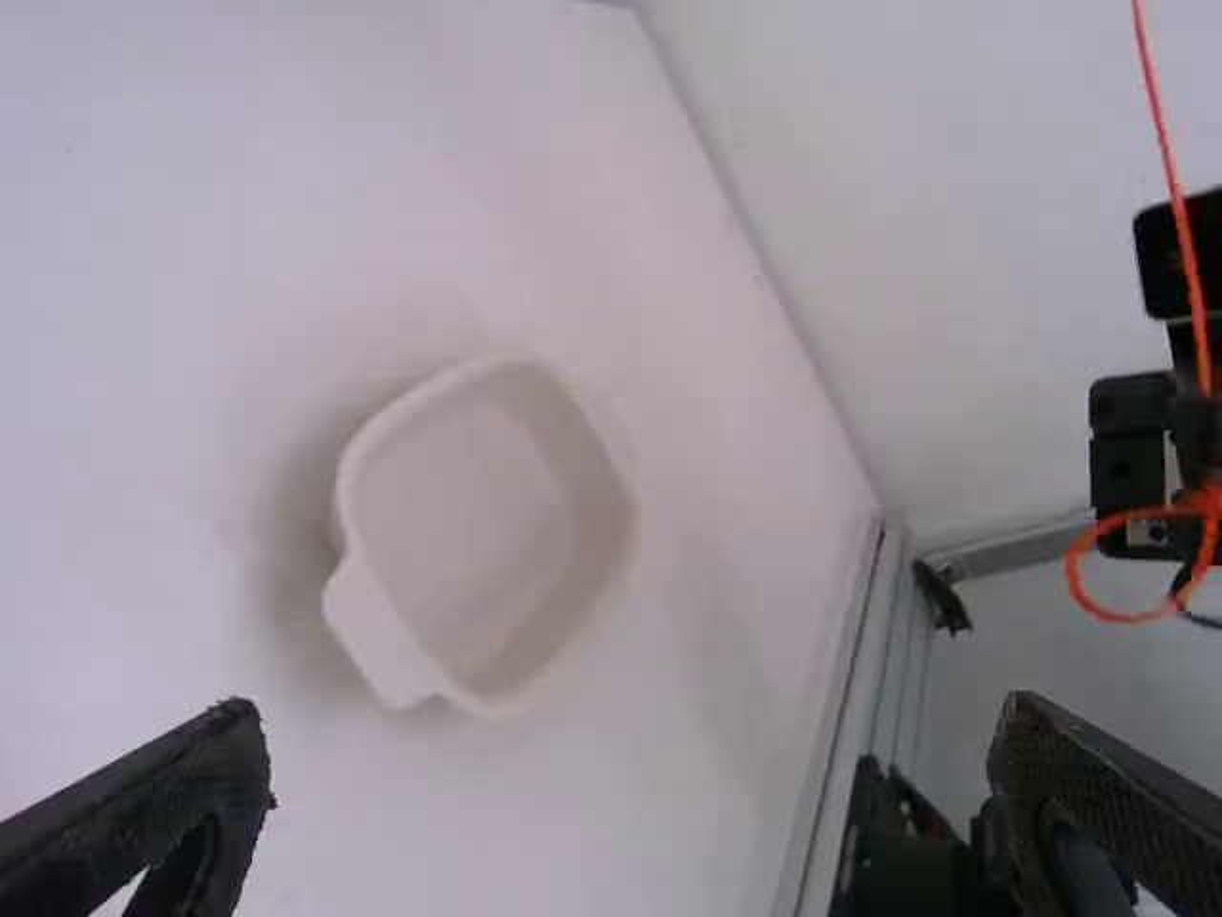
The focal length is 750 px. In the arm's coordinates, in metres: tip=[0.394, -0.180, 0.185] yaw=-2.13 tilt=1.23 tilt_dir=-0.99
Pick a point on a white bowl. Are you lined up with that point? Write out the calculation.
White bowl: pixel (478, 526)
Going straight down, the gripper lands at: (63, 857)
Gap right in the picture ≈ 0.134 m
Gap up in the picture ≈ 0.163 m
Picture right, in the arm's axes = (cos(yaw), sin(yaw)) = (cos(-2.13), sin(-2.13)) = (-0.531, -0.848)
Picture up, in the arm's axes = (-sin(yaw), cos(yaw)) = (0.848, -0.531)
Move = gap right · picture right + gap up · picture up = 0.134 · (-0.531, -0.848) + 0.163 · (0.848, -0.531) = (0.067, -0.200) m
New position = tip + move = (0.394, -0.180) + (0.067, -0.200) = (0.461, -0.380) m
Distance to move = √(0.067² + (-0.200)²) = 0.211 m
Lined up (within 0.02 m)? 0.211 ≥ 0.02, so no
